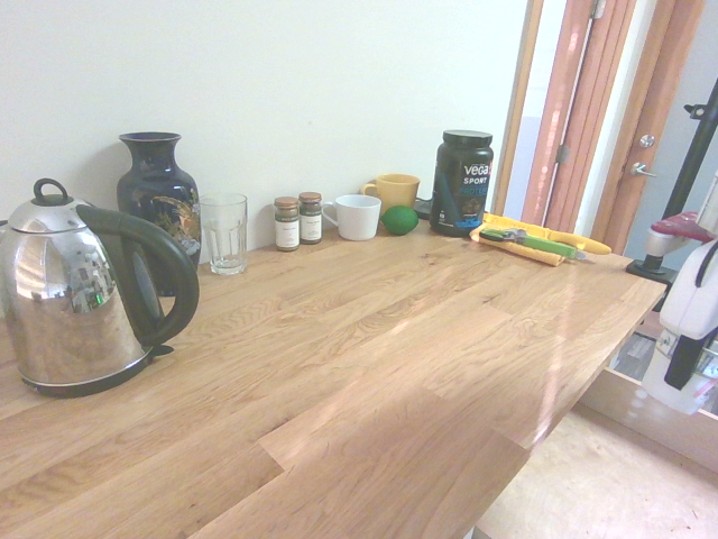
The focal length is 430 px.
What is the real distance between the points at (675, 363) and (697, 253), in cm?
16.2
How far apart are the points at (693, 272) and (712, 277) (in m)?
0.013
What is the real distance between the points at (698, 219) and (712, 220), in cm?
2.2
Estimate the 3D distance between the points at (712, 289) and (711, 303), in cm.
1.2
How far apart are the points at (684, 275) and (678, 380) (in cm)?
16.7
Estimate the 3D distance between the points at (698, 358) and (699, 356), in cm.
0.3
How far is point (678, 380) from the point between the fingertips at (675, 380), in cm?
1.0
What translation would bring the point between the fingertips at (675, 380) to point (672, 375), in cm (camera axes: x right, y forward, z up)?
-0.8, -0.6, 0.6
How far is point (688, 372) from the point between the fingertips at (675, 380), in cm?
2.5
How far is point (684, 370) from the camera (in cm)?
45.8
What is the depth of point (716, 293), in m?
0.352
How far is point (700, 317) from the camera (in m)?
0.361
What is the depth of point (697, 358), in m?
0.444
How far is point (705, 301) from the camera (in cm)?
35.8
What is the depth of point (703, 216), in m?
0.404
